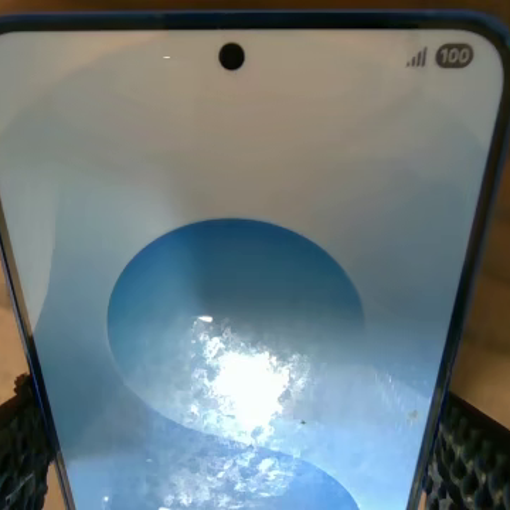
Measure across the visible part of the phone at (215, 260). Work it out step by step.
Physical size ≈ 7.3 cm
Opposite edges: (3, 260), (476, 260)
Size in pixels = 476 - 3 = 473 px
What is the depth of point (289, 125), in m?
0.06
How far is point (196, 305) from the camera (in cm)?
7.4
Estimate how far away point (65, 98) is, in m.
0.06
